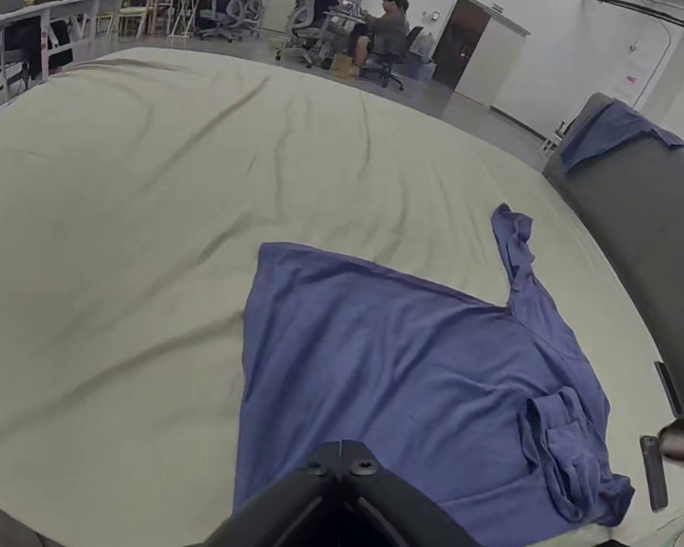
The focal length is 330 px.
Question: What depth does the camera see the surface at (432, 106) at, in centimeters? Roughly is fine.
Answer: 410 cm.

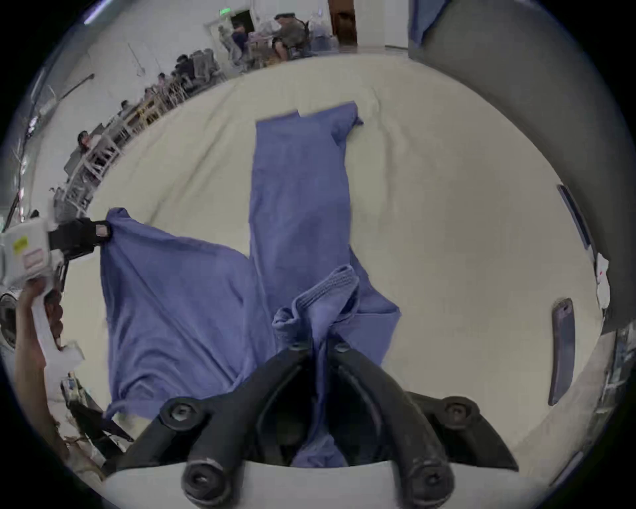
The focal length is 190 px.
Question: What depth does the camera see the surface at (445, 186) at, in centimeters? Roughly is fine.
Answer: 18 cm.

